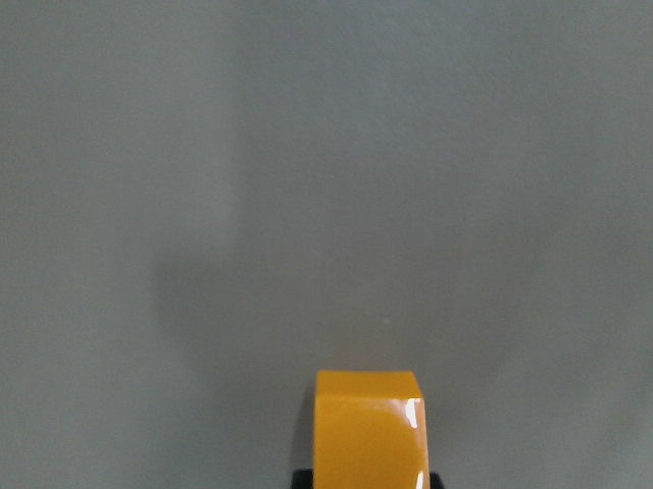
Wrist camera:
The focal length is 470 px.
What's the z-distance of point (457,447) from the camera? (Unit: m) 0.175 meters
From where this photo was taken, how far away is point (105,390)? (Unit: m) 0.171 meters
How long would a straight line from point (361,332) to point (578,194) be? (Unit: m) 0.089 meters
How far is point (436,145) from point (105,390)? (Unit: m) 0.147 meters
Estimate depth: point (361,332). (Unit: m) 0.169 meters
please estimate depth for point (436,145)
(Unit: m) 0.161 meters
